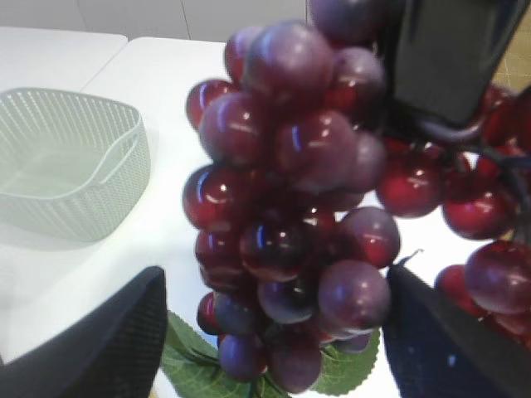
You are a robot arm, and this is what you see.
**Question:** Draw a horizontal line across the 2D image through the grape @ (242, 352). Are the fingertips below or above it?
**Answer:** above

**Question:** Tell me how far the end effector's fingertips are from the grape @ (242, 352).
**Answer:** approx 21 mm

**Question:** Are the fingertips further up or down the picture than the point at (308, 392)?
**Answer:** up

